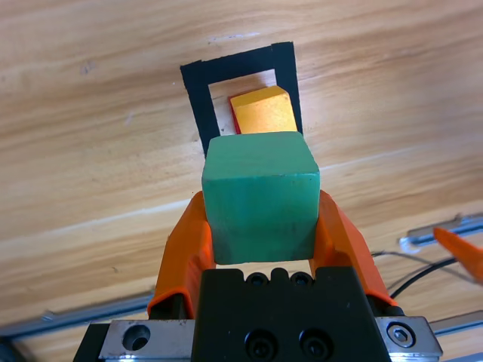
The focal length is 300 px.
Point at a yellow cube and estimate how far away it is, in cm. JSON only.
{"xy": [264, 111], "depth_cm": 20.5}
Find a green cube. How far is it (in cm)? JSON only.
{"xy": [260, 196], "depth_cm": 10.7}
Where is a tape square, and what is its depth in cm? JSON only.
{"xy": [198, 102], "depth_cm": 27.6}
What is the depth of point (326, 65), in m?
0.274
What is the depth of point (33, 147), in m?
0.278
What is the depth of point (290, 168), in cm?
10.6
